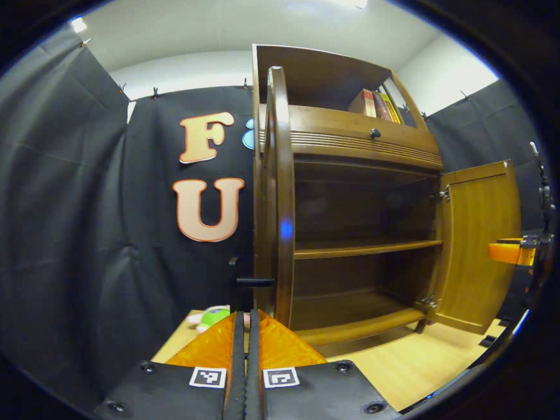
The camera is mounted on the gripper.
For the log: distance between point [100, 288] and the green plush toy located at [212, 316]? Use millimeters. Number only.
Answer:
468
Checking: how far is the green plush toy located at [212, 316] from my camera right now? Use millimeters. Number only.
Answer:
566
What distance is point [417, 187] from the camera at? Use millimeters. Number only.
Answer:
594
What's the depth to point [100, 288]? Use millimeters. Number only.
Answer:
494
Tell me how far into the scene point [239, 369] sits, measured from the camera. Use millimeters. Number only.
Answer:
58
